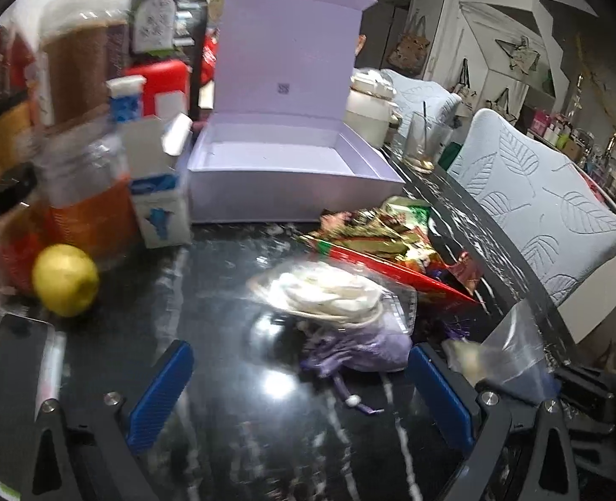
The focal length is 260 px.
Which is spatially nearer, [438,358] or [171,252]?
[438,358]

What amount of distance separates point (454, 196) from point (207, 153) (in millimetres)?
430

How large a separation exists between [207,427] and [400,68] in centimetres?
260.2

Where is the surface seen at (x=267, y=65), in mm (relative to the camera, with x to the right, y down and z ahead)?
(-60, -293, 330)

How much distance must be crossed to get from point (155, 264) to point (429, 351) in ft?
0.690

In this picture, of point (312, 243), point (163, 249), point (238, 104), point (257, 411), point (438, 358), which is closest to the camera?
point (438, 358)

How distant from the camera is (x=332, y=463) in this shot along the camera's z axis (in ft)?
0.372

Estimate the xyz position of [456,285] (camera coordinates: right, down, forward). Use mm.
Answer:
(162, 36, 247)

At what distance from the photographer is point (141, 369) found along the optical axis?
13.0 cm

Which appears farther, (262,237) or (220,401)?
(262,237)

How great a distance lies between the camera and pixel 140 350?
0.139 meters

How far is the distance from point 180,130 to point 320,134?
280mm

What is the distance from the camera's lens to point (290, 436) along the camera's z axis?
123 mm

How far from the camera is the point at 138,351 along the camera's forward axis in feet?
0.454

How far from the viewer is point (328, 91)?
0.377 m

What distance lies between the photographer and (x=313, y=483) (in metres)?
0.102

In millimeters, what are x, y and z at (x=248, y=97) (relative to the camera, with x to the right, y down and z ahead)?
(-92, -246, 356)

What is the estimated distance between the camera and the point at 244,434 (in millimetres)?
119

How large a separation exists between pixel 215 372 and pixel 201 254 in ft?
0.353

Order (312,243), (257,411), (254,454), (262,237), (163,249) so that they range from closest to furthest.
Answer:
(254,454) → (257,411) → (312,243) → (163,249) → (262,237)

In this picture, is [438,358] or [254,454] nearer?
[438,358]

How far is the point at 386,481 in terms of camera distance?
106mm

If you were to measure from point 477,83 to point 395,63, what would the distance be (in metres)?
0.766
